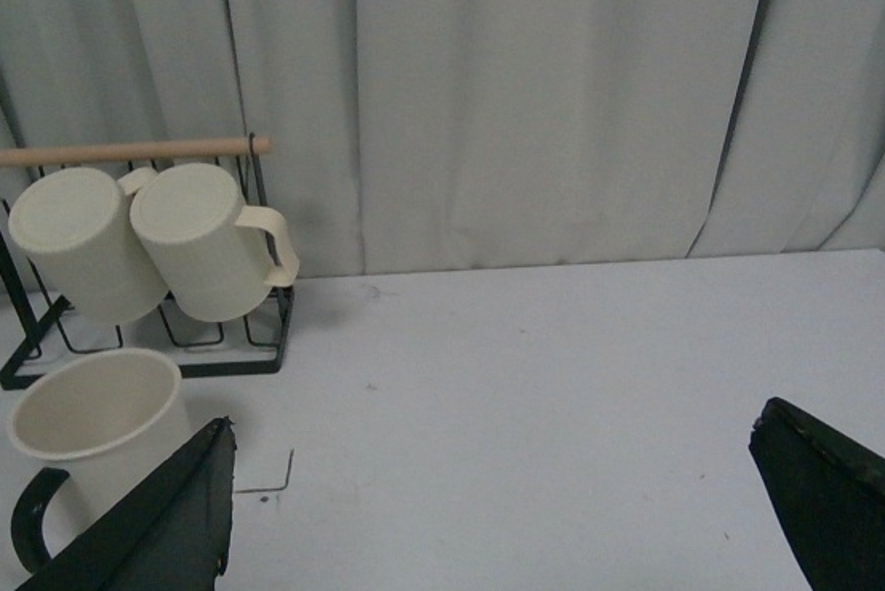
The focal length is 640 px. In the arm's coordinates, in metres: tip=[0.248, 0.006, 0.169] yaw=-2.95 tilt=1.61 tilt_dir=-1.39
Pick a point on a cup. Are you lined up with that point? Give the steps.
Cup: pixel (98, 423)
Going straight down, the gripper lands: below the picture
Gap right in the picture ≈ -0.222 m
Gap up in the picture ≈ 0.246 m
Picture right, in the arm's axes = (cos(yaw), sin(yaw)) = (cos(-2.95), sin(-2.95)) = (-0.982, -0.190)
Picture up, in the arm's axes = (-sin(yaw), cos(yaw)) = (0.190, -0.982)
Move = gap right × picture right + gap up × picture up = -0.222 × (-0.982, -0.190) + 0.246 × (0.190, -0.982) = (0.265, -0.199) m
Target = tip + move = (0.248, 0.006) + (0.265, -0.199) = (0.513, -0.193) m
Distance to move = √(0.265² + (-0.199)²) = 0.331 m
Lined up (within 0.02 m)? 0.331 ≥ 0.02, so no
